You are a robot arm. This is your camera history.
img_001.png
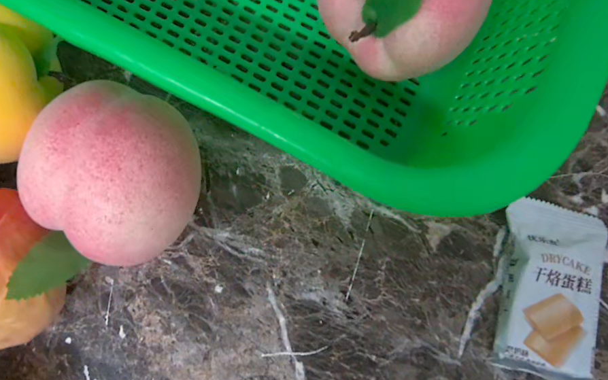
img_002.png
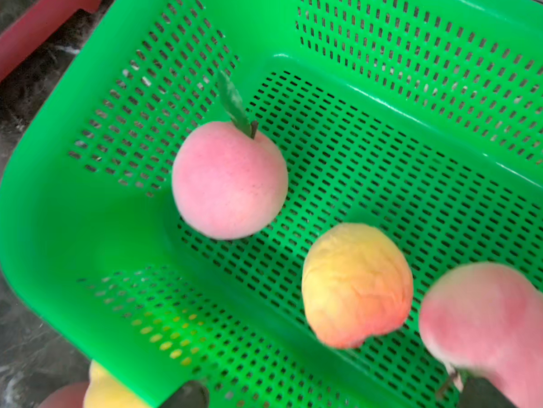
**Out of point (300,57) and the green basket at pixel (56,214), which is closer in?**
the green basket at pixel (56,214)

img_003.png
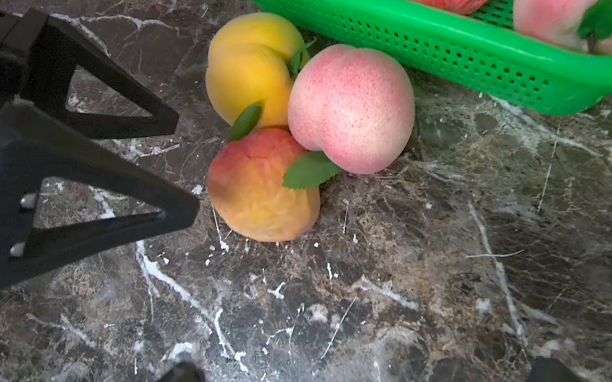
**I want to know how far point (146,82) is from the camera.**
~38.5 centimetres

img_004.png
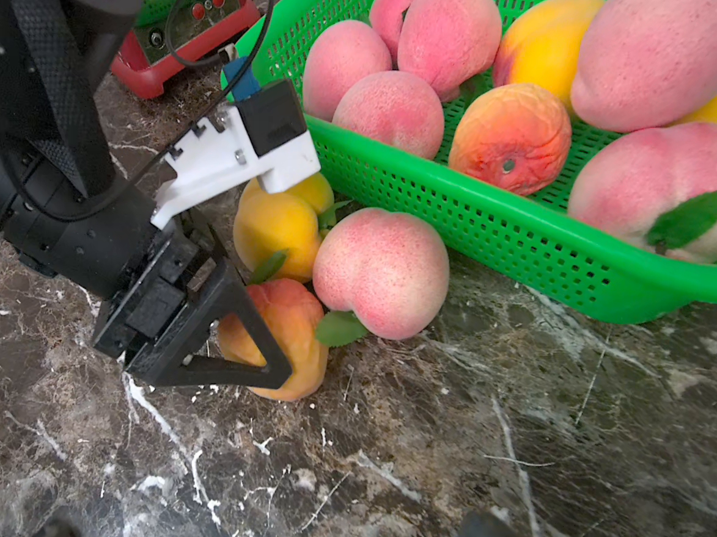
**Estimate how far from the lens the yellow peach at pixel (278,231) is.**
~27.4 centimetres

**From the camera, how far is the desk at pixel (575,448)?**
~25.5 centimetres

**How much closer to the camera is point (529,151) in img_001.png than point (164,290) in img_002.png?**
5.4 centimetres

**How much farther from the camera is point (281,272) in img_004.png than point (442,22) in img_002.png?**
11.3 centimetres

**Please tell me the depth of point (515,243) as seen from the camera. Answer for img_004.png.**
~26.5 centimetres

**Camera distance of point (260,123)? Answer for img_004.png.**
~20.0 centimetres

